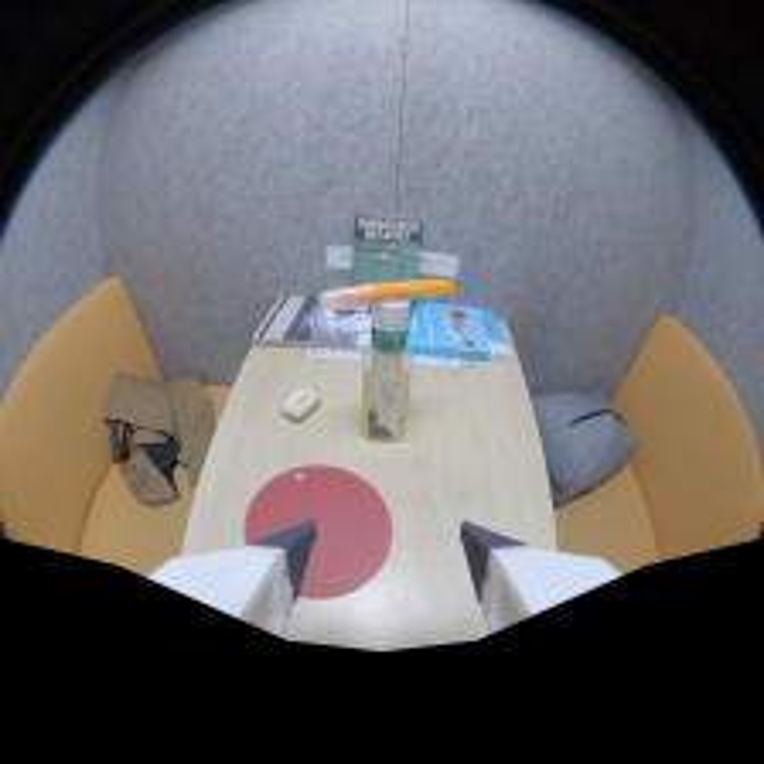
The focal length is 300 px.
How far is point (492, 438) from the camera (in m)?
0.429
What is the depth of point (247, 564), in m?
0.075
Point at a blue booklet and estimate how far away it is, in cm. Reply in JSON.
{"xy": [441, 329], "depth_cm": 60.5}
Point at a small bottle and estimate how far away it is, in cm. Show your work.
Location: (387, 359)
Edge pixels: (363, 371), (410, 371)
Apparent span = 410 − 363 = 47 px
Real span ≈ 5.4 cm
Distance = focal length × real span ÷ apparent span = 300 × 5.4 ÷ 47 = 34.5 cm
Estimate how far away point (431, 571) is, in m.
0.281
